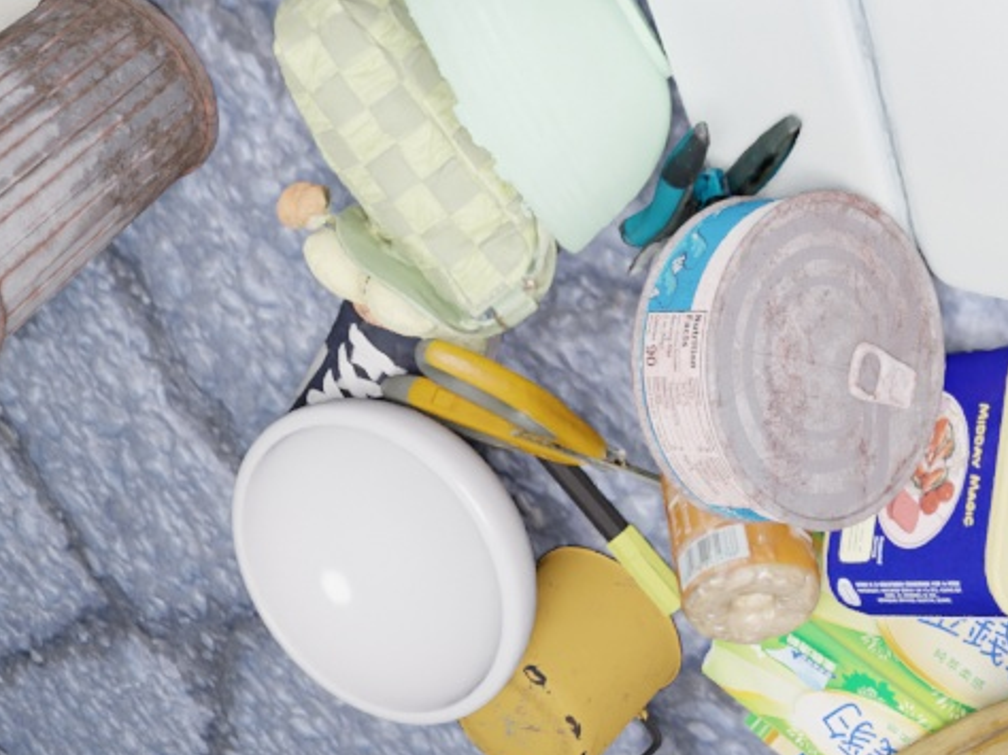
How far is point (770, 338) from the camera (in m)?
0.737
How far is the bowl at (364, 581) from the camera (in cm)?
99.9
